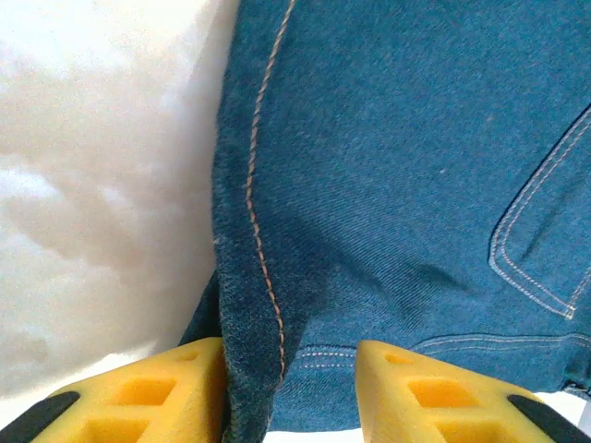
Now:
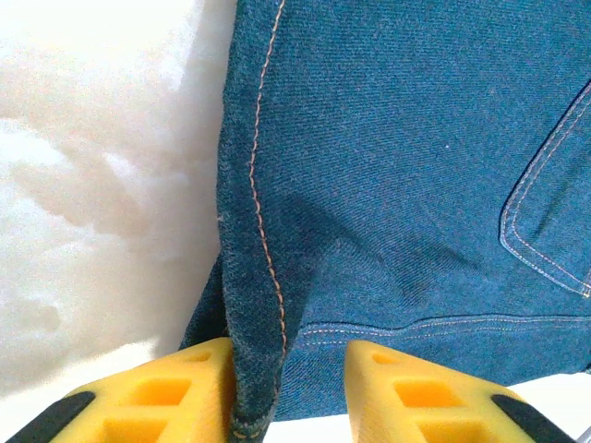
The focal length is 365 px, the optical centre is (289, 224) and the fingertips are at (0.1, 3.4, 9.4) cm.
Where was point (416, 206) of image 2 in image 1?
[410, 229]
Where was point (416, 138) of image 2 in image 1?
[412, 163]
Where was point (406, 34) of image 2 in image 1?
[406, 62]
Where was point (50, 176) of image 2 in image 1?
[44, 211]
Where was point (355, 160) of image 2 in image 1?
[351, 184]
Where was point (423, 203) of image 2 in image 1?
[416, 226]
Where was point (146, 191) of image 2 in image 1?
[141, 224]
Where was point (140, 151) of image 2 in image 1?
[136, 185]
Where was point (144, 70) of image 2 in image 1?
[142, 106]
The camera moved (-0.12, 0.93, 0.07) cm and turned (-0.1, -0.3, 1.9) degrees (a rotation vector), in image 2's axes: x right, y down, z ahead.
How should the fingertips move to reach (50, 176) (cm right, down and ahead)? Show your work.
Same point in image 1: (44, 211)
Lens distortion: small
Without the rotation = (44, 211) rotated by (0.1, 0.3, -1.9) degrees = (46, 218)
Shift in y = 218 - 176 = 42 px
Pixels from centre = 218 - 224 = -6 px
Depth = (focal length * move down - pixels from centre * move ahead) / shift = (365 * 0.93 - (-6) * 0.07) / 42 = (339.45 - (-0.42)) / 42 = 339.87 / 42 = 8.1 cm
Right of the camera = (x - centre x) * depth / focal length = (50 - 289) * 8.1 / 365 = -5.3 cm
Down from the camera = (y - centre y) * depth / focal length = (176 - 224) * 8.1 / 365 = -1.1 cm
From the fingertips = (right, down, depth) - fingertips = (-5.3, -1.1, 8.1) - (0.1, 3.4, 9.4) = (-5.4, -4.5, -1.3) cm
Between the fingers? no
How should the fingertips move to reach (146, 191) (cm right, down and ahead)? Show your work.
Same point in image 1: (141, 224)
Lens distortion: small
Without the rotation = (141, 224) rotated by (0.1, 0.3, -1.9) degrees = (143, 228)
Shift in y = 228 - 191 = 37 px
Pixels from centre = 228 - 224 = 4 px
Depth = (focal length * move down - pixels from centre * move ahead) / shift = (365 * 0.93 - 4 * 0.07) / 37 = (339.45 - 0.28) / 37 = 339.17 / 37 = 9.2 cm
Right of the camera = (x - centre x) * depth / focal length = (146 - 289) * 9.2 / 365 = -3.6 cm
Down from the camera = (y - centre y) * depth / focal length = (191 - 224) * 9.2 / 365 = -0.8 cm
From the fingertips = (right, down, depth) - fingertips = (-3.6, -0.8, 9.2) - (0.1, 3.4, 9.4) = (-3.7, -4.2, -0.2) cm
Between the fingers? no
